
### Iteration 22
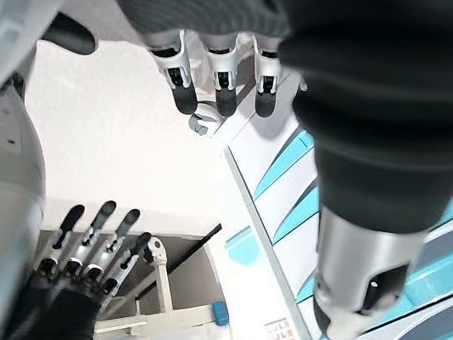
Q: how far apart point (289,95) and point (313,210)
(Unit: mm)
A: Around 267 mm, point to point.
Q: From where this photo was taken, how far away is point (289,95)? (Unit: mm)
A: The depth is 590 mm.

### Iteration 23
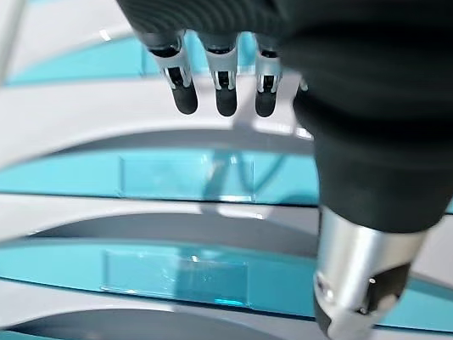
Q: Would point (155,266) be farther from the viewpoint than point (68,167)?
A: no
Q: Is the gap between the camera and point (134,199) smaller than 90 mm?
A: no
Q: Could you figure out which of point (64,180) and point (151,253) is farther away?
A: The farther one is point (64,180).
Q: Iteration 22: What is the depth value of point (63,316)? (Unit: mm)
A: Close to 185 mm.
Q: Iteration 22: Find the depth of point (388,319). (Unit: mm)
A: Roughly 339 mm from the viewpoint.
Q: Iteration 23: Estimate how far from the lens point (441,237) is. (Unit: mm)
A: 129 mm.
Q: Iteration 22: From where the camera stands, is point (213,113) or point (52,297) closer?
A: point (52,297)
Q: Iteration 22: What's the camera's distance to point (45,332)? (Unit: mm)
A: Its depth is about 179 mm.
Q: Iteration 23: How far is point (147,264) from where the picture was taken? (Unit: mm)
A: Roughly 153 mm from the viewpoint.
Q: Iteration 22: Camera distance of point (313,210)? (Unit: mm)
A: 469 mm from the camera.
